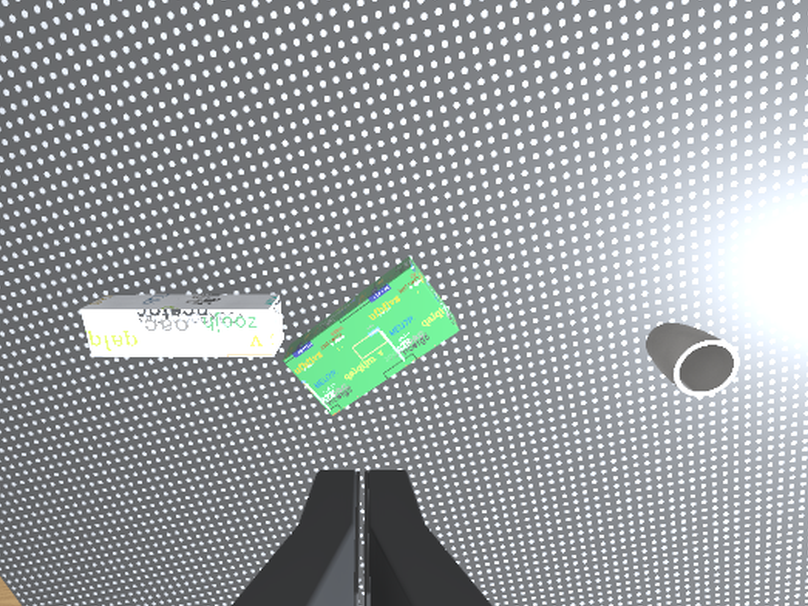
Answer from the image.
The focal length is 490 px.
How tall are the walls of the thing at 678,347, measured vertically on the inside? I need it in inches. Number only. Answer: 2
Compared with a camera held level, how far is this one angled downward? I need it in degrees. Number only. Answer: 73
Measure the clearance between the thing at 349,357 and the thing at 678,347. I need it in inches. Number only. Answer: 7
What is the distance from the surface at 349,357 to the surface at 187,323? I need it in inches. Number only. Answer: 5
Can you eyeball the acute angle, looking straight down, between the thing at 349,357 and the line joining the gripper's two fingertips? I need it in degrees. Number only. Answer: 38
